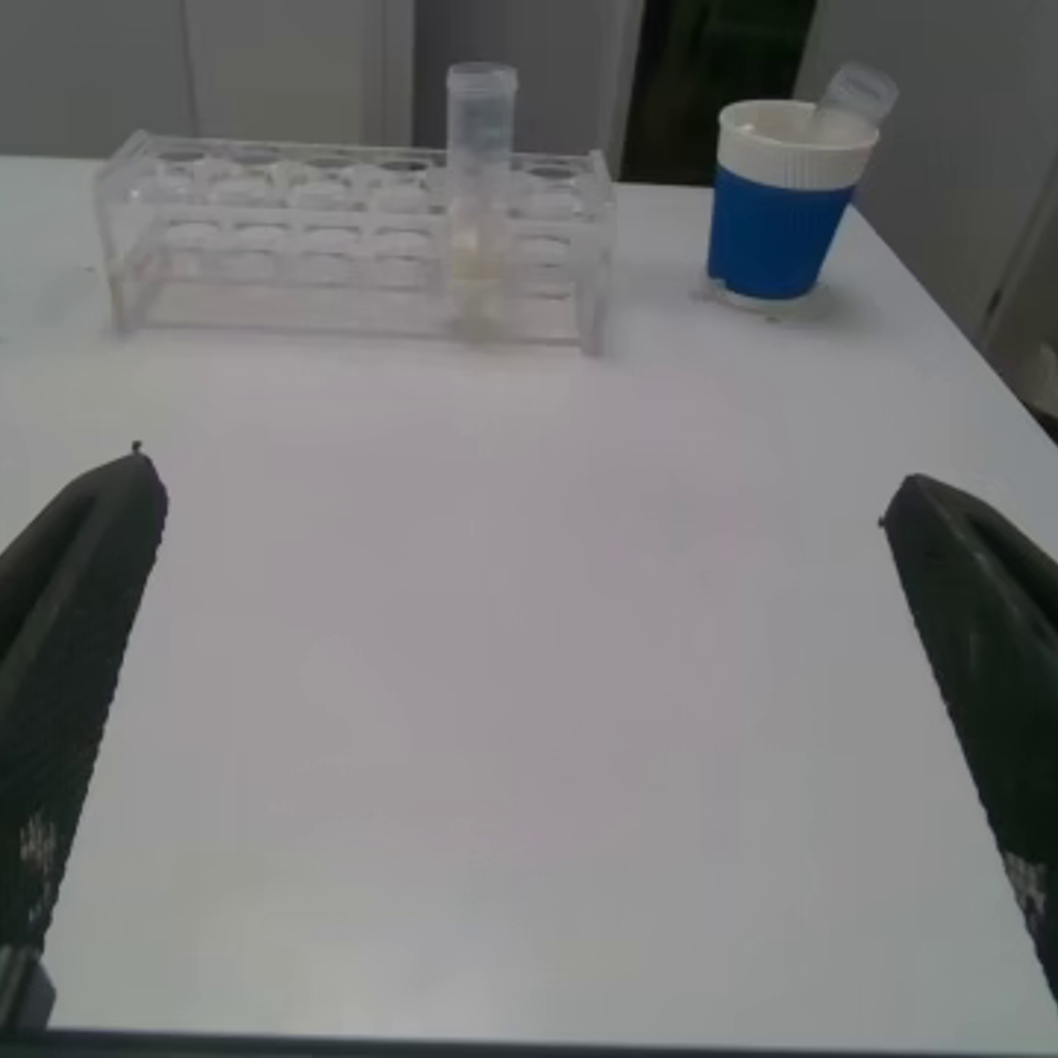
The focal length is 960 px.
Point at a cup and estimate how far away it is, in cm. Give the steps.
Position in the image: (789, 171)
Edge pixels: (783, 301), (801, 105)
Apparent size = √((801 - 783)² + (301 - 105)²) = 197 px
True size ≈ 10.2 cm
Distance = focal length · true size / apparent size = 960 · 10.2 / 197 = 49.7 cm
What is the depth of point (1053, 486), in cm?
39.0
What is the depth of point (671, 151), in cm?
272.4
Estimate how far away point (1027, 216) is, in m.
1.433
